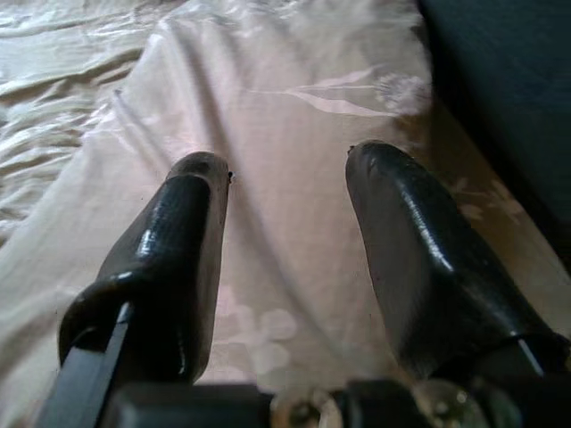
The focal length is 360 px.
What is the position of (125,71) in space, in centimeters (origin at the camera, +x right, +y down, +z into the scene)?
(-27.1, -23.6, 61.4)

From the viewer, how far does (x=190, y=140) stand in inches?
13.19

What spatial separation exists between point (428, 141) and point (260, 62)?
0.196 meters

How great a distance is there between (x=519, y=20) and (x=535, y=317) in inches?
15.09

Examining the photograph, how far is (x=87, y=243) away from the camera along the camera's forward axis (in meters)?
0.285

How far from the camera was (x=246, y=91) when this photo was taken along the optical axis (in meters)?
0.367

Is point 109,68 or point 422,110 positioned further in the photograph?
point 109,68

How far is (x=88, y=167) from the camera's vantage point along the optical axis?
1.131 ft

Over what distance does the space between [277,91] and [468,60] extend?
24.0 centimetres

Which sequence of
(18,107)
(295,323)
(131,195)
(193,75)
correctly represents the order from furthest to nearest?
(18,107)
(193,75)
(131,195)
(295,323)

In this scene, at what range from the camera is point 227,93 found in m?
0.370

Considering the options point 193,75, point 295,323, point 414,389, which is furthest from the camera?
point 193,75

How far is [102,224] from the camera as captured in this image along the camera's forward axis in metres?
0.296

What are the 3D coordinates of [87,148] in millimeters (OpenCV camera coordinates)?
(-199, -62, 365)

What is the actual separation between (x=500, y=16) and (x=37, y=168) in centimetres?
59.8

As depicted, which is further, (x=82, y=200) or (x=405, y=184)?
(x=82, y=200)

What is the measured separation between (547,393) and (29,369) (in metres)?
0.276

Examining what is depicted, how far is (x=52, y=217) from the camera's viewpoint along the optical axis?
0.313 m

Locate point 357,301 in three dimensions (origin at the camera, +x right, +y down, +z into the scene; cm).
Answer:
(4.4, 5.6, 22.1)

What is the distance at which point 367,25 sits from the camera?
39.3cm

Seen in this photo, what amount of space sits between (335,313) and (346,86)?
21.9cm

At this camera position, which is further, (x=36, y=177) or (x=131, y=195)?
(x=36, y=177)

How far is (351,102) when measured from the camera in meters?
0.326
